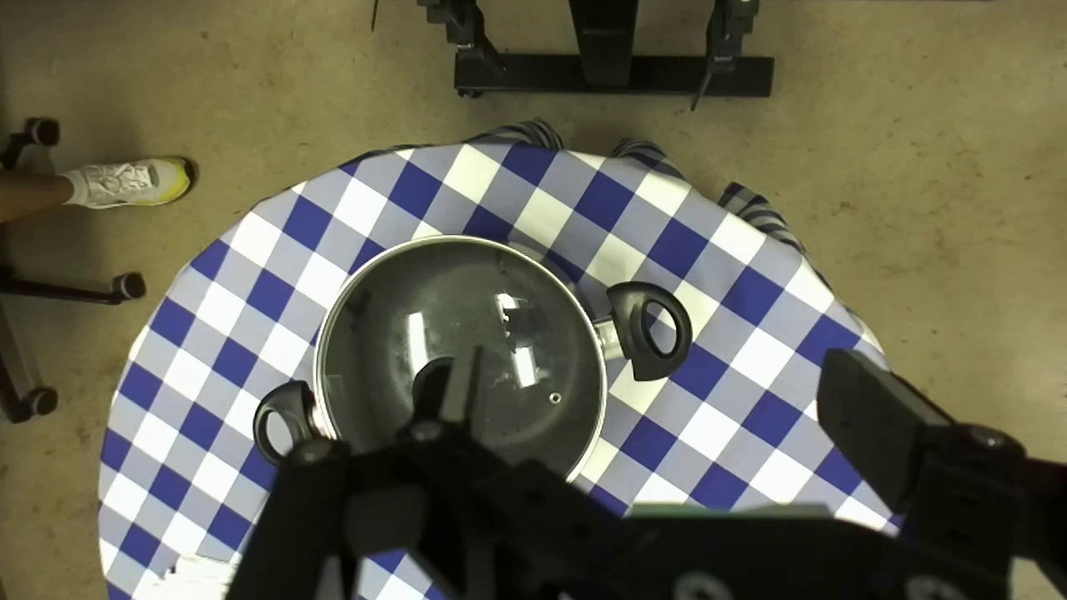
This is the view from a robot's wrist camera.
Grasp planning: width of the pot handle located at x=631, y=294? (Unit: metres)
roughly 0.056m
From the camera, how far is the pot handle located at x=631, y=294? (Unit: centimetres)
roughly 47.4cm
